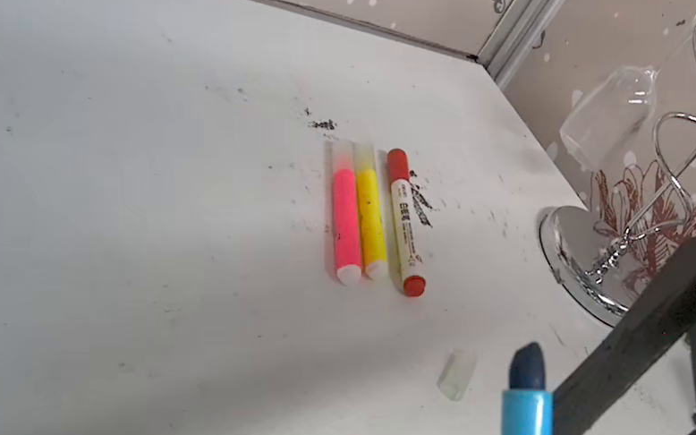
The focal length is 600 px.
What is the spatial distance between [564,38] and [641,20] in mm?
111

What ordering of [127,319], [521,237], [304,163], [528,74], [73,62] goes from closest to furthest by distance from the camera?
1. [127,319]
2. [73,62]
3. [304,163]
4. [521,237]
5. [528,74]

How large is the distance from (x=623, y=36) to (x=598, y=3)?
56mm

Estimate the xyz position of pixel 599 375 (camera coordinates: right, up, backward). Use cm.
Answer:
(5.2, -3.0, -11.6)

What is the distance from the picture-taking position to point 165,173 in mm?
406

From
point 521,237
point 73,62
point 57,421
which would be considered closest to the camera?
point 57,421

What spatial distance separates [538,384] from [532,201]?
56.7cm

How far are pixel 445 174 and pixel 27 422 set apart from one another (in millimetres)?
390

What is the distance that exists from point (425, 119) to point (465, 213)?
12.1 centimetres

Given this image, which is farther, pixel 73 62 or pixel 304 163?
pixel 304 163

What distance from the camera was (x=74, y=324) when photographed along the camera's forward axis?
31.2cm

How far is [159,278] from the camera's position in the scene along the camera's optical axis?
1.147 ft

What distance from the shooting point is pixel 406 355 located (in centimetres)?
38.9

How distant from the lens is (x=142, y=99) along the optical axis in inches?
17.36

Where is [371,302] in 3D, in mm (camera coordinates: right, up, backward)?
(18, -53, -409)

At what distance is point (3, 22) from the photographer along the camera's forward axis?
431 mm

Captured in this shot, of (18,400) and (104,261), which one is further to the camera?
(104,261)

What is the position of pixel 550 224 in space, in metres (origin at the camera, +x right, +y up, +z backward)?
(0.205, -0.004, -0.593)

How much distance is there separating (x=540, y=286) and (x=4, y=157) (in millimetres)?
380

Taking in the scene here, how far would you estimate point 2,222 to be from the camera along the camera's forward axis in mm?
334

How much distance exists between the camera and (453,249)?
49.7 cm

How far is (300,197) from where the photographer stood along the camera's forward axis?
1.472 ft

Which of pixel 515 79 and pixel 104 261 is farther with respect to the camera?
pixel 515 79
